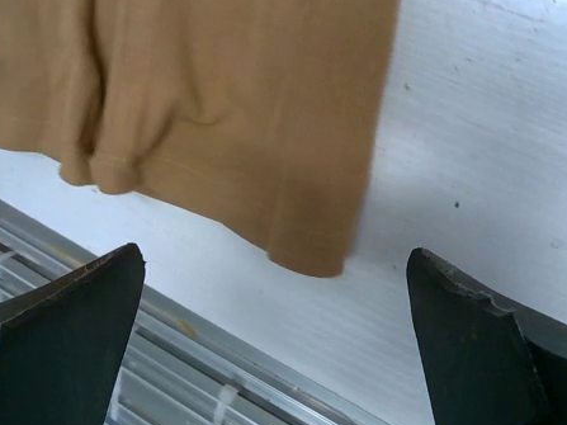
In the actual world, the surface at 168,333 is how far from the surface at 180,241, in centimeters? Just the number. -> 5.8
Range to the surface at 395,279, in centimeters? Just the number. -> 18.9
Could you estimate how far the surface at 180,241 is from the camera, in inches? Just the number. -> 9.1
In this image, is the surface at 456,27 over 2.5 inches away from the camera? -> yes
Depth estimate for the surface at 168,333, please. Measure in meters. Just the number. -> 0.259
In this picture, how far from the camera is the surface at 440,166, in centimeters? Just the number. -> 16.7
